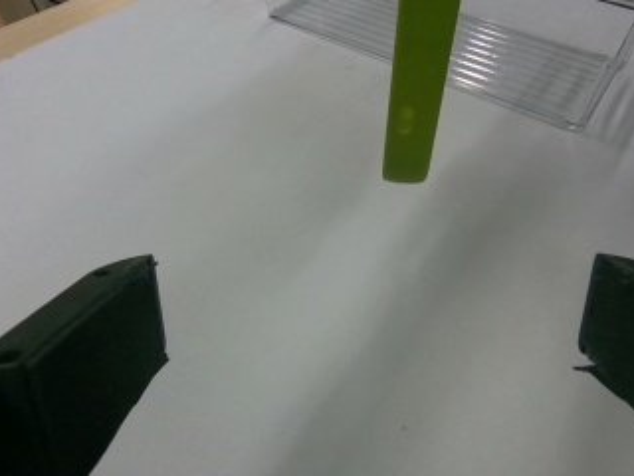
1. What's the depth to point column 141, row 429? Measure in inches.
6.3 inches from the camera.
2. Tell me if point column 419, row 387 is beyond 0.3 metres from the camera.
no
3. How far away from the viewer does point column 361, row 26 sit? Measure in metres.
It's 0.331 metres away.
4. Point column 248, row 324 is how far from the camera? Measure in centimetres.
It's roughly 18.5 centimetres from the lens.
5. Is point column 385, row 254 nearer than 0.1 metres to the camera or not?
no
